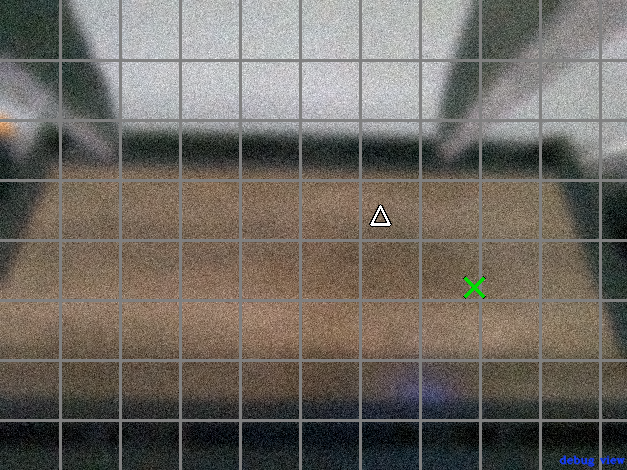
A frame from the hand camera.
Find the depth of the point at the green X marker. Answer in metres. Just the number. 0.617
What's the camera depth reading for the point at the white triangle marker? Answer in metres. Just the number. 0.685
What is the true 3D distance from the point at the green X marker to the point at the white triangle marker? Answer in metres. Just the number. 0.194
